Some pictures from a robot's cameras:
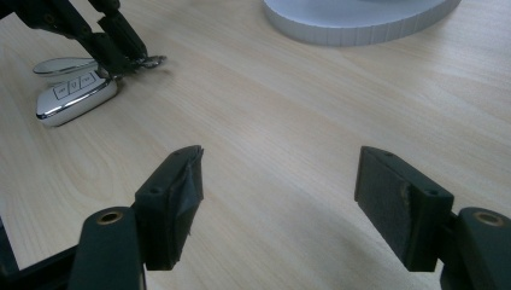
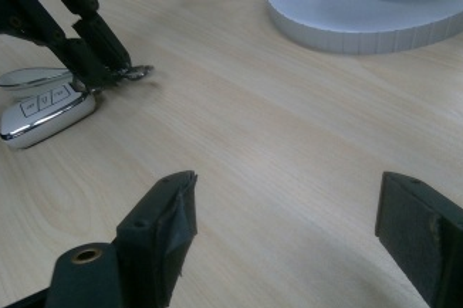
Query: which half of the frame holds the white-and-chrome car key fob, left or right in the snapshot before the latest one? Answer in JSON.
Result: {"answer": "left"}
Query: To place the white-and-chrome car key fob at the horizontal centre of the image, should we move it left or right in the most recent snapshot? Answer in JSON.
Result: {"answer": "right"}
